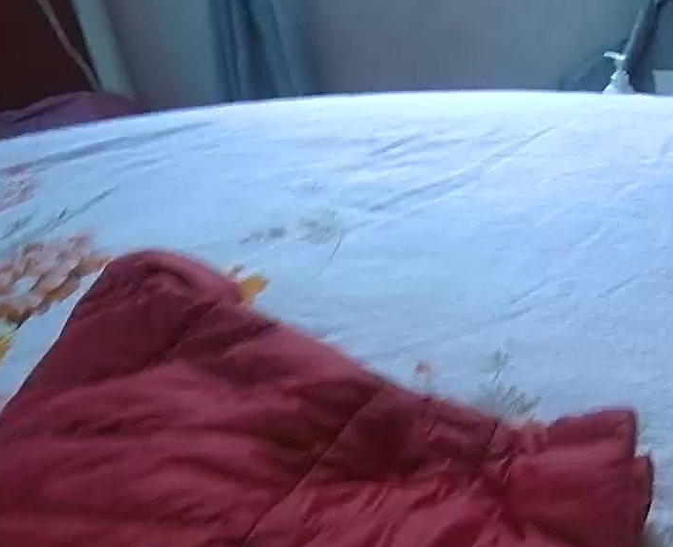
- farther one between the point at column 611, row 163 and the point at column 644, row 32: the point at column 644, row 32
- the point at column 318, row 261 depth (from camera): 41.8 cm
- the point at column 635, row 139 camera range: 49.3 cm
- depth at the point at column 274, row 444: 20.4 cm
